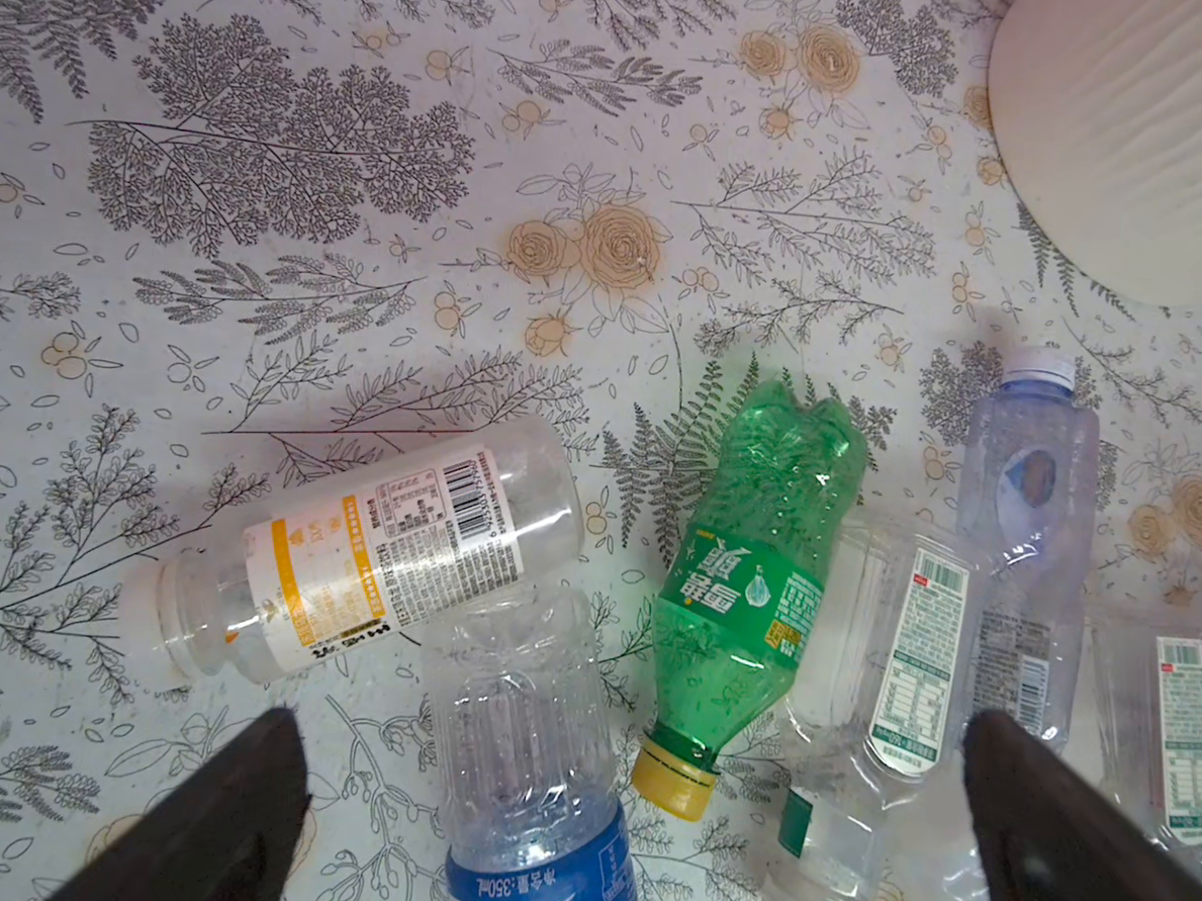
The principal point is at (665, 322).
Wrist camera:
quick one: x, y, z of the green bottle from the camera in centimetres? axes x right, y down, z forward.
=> (3.7, 8.3, 25.4)
